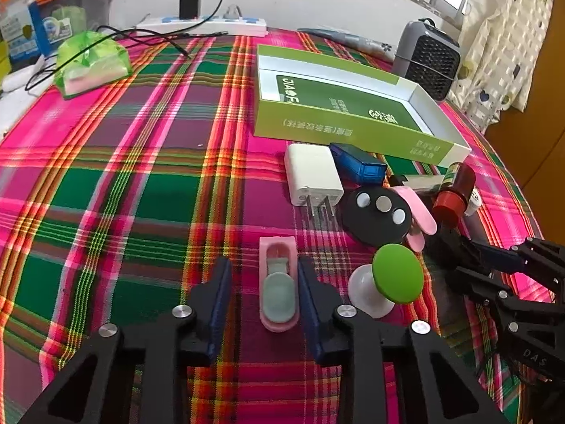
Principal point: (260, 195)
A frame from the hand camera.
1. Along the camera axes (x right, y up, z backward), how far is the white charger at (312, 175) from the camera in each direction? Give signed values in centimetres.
[3.2, 1.5, -15.2]
